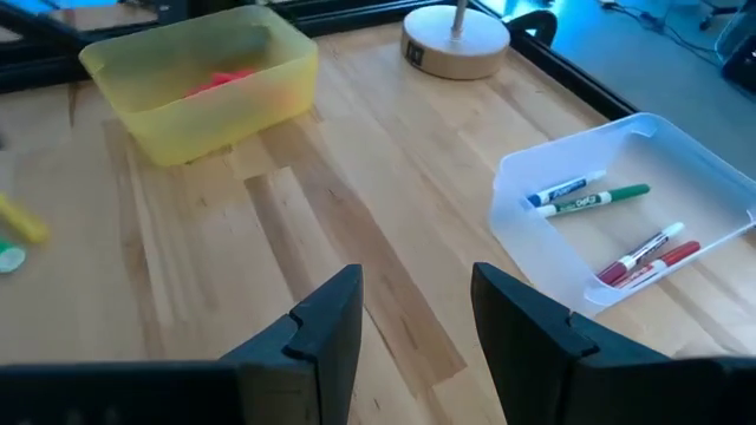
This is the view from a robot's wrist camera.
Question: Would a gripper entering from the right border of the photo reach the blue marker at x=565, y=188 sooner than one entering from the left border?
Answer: yes

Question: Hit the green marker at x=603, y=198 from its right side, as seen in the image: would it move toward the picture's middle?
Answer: yes

